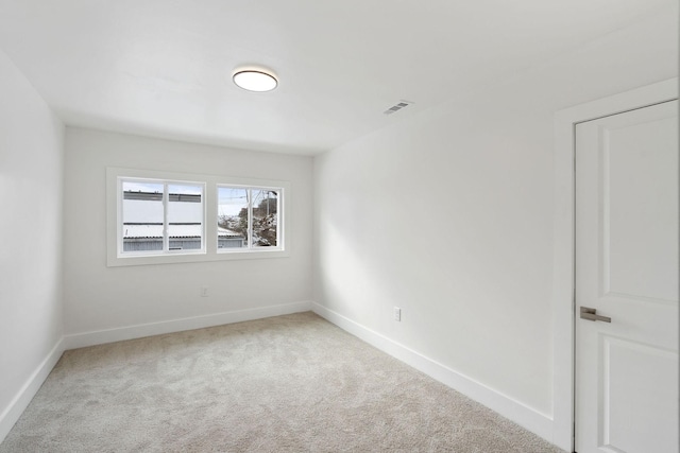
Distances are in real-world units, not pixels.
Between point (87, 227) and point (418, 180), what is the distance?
363 centimetres

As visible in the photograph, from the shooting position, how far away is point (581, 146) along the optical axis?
6.29 ft

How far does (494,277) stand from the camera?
2402 millimetres

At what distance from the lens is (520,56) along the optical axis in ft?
6.67

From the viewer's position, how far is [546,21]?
170cm

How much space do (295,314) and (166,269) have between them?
1.87 m

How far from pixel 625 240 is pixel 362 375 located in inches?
86.8

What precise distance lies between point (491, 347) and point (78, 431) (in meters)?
2.92

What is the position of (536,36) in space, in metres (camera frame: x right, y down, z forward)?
(1.12, -1.08, 1.83)

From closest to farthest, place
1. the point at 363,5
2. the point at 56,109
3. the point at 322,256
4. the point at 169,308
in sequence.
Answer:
the point at 363,5 < the point at 56,109 < the point at 169,308 < the point at 322,256

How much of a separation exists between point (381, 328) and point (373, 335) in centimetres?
18

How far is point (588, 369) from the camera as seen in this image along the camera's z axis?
1.89 meters

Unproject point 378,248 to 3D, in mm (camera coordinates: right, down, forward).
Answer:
(436, 251, 3604)

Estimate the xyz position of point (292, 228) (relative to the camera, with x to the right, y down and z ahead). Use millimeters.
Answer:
(-717, 32, 4863)

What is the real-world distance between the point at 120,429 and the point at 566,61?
3.74m

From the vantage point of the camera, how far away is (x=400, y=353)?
327 cm

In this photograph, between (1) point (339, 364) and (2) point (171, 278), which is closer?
(1) point (339, 364)

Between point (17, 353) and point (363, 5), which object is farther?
point (17, 353)

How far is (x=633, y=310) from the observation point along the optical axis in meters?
1.72

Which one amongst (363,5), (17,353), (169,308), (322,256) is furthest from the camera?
(322,256)

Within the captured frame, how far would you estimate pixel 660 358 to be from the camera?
1.63 m

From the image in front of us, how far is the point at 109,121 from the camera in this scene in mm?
3312

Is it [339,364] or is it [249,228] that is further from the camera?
[249,228]
